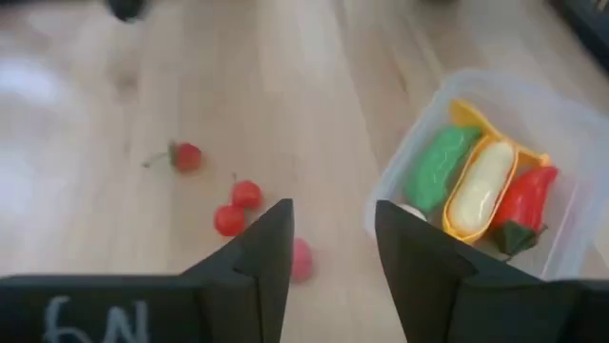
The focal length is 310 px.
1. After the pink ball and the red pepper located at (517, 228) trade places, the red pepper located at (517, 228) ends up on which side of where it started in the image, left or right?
left
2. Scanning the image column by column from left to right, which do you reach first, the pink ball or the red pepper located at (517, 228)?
the pink ball
